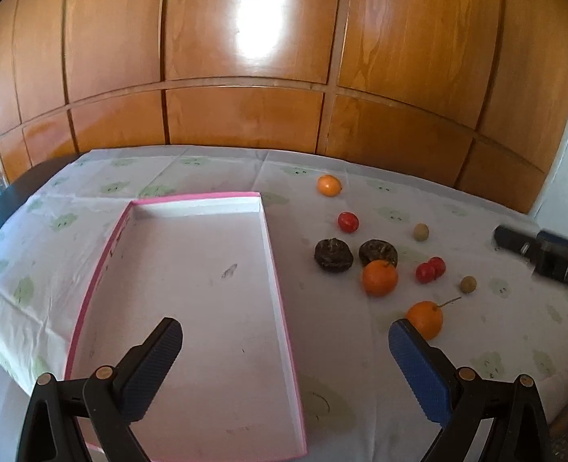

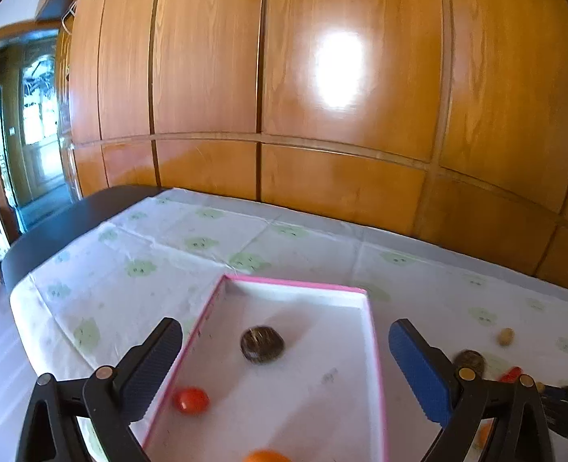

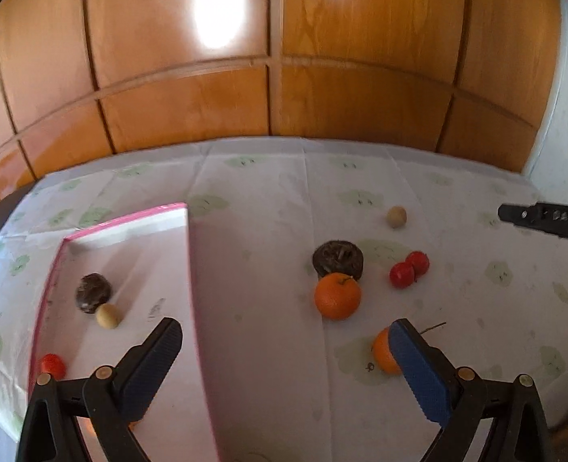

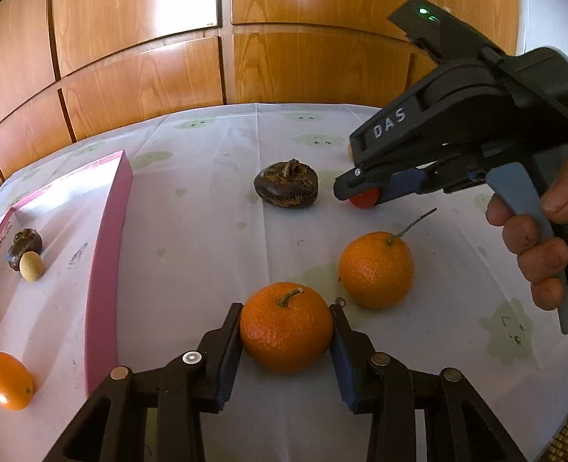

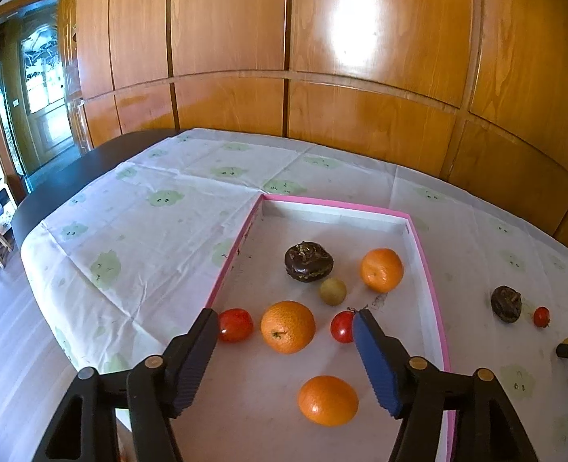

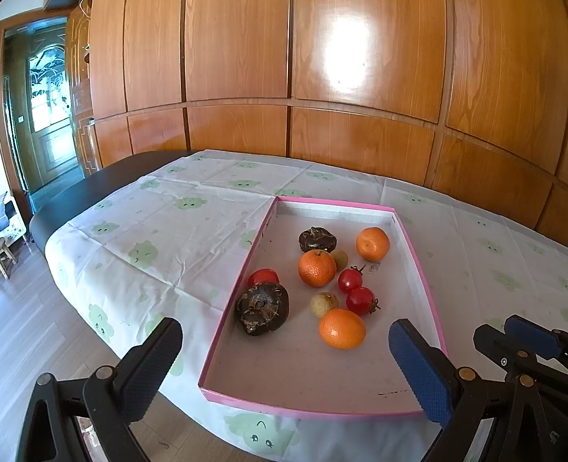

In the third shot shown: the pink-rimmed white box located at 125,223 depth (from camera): 25 cm.
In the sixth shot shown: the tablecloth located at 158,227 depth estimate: 36 cm.
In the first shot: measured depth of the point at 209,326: 20 cm.
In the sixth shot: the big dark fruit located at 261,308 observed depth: 20 cm.
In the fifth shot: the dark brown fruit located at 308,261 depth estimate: 22 cm.
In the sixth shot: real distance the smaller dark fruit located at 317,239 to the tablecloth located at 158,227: 25 cm.
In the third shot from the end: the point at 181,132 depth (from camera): 31 cm.
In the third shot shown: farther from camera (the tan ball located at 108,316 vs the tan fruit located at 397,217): The tan fruit.
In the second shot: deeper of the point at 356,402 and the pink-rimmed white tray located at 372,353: The pink-rimmed white tray located at 372,353.
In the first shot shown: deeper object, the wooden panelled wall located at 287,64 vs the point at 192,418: The wooden panelled wall located at 287,64.
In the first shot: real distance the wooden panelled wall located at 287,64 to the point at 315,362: 52 cm.
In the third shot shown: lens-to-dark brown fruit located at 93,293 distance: 18 cm.
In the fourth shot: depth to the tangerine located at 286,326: 9 cm.
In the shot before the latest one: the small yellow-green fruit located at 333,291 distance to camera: 20 cm.
